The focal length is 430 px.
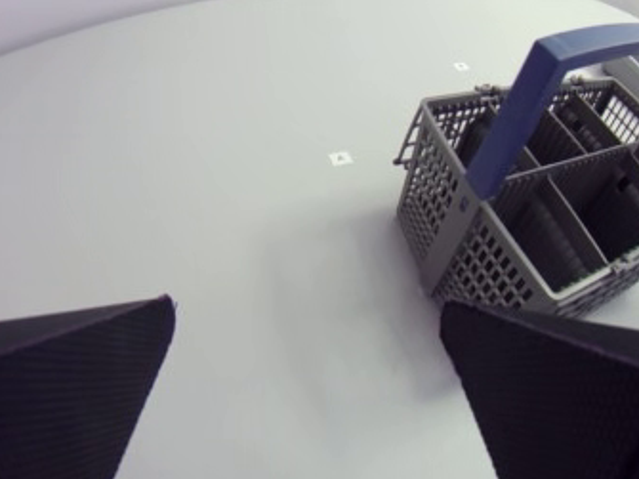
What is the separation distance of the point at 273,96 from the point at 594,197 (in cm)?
32.6

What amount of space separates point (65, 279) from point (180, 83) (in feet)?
0.838

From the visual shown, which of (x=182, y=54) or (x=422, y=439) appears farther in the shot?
(x=182, y=54)

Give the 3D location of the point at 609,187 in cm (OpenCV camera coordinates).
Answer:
(23.3, -3.6, 29.0)

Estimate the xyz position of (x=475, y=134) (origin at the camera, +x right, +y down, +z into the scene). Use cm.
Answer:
(11.4, -7.4, 29.3)

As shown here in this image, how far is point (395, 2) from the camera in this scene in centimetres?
57.9

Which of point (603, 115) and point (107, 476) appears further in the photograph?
point (603, 115)

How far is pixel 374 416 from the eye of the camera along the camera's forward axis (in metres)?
0.265

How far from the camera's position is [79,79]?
447 mm

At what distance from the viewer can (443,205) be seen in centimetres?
26.8

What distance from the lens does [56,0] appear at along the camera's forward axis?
475 mm

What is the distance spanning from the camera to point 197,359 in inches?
11.03

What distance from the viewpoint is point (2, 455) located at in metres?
0.043

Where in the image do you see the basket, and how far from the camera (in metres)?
(554, 193), 0.255 metres

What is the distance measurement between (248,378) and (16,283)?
21.3cm

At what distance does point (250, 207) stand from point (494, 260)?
20.3 centimetres

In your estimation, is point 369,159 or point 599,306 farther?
point 369,159

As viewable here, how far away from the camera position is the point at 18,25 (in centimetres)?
47.5
